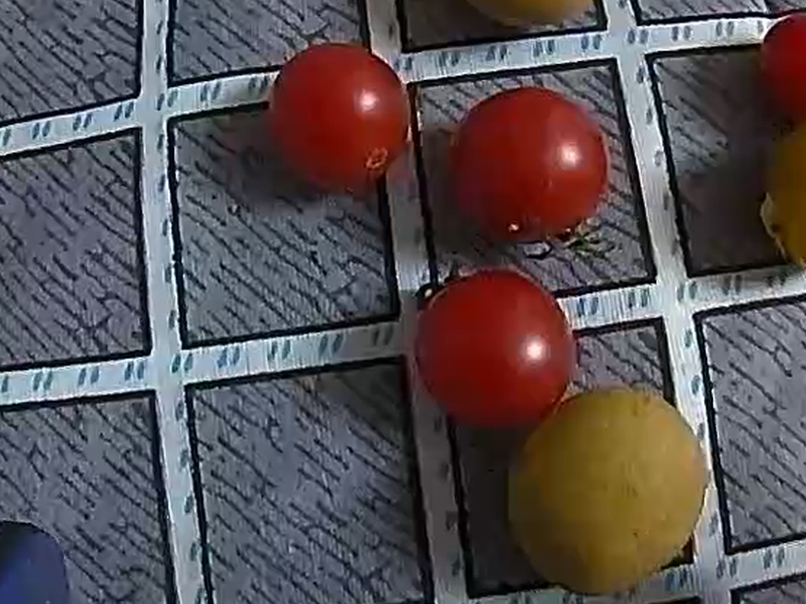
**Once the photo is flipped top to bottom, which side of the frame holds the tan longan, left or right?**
right

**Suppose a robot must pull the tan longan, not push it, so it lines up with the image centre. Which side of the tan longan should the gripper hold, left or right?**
left

